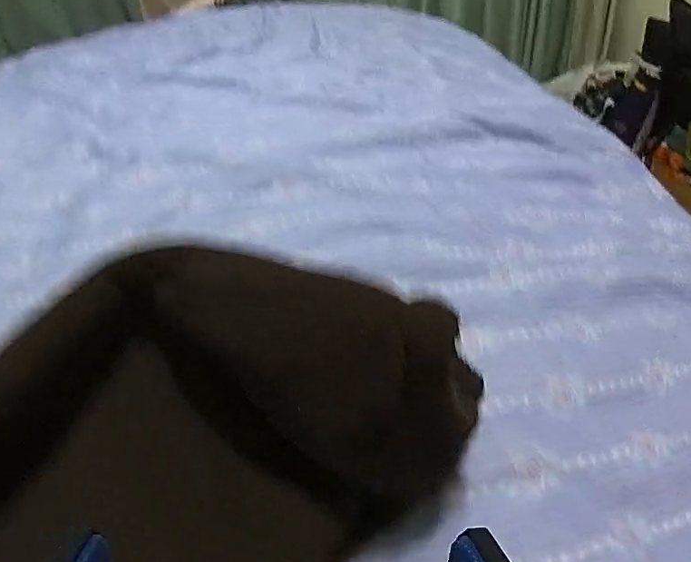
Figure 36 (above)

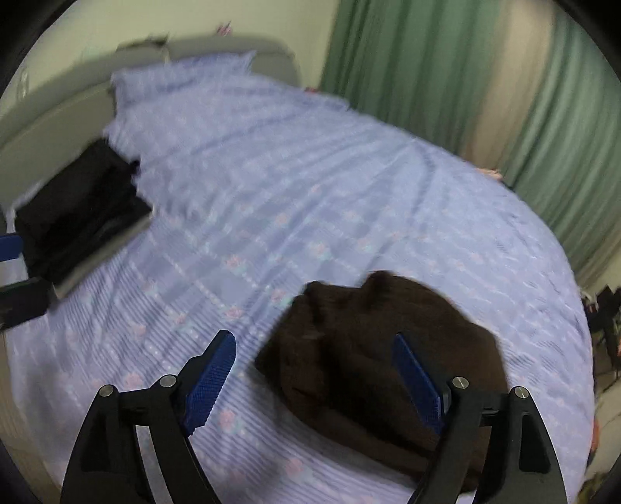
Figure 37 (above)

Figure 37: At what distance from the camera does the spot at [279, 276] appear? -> 30.2 cm.
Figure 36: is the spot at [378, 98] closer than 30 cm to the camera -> No.
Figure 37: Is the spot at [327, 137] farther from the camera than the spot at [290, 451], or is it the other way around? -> The spot at [327, 137].
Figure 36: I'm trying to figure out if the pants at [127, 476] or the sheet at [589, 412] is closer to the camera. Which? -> The pants.
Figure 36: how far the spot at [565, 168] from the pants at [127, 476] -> 51.7 cm.
